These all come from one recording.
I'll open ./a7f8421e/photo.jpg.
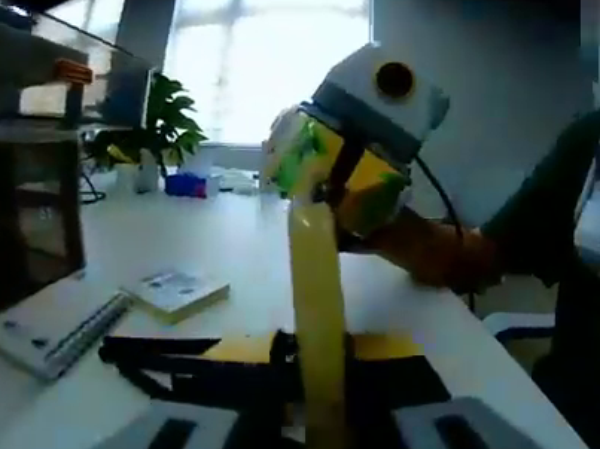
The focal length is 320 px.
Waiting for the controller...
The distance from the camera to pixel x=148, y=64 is 22.3 cm.
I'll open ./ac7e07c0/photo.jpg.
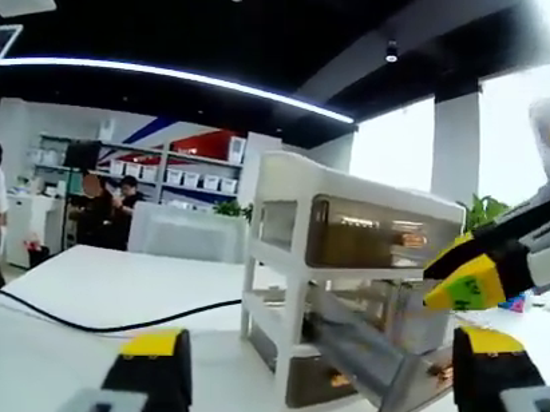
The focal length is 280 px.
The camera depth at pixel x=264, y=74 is 366.0 cm.
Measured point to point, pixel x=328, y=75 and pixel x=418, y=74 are 112.6 cm apart.
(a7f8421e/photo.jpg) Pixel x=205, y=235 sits 47.2 cm from the camera.
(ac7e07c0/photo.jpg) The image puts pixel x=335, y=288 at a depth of 23.0 cm.
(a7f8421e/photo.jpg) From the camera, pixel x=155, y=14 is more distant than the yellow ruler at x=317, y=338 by 205.0 cm.
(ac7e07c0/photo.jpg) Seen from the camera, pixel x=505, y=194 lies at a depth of 182.6 cm.
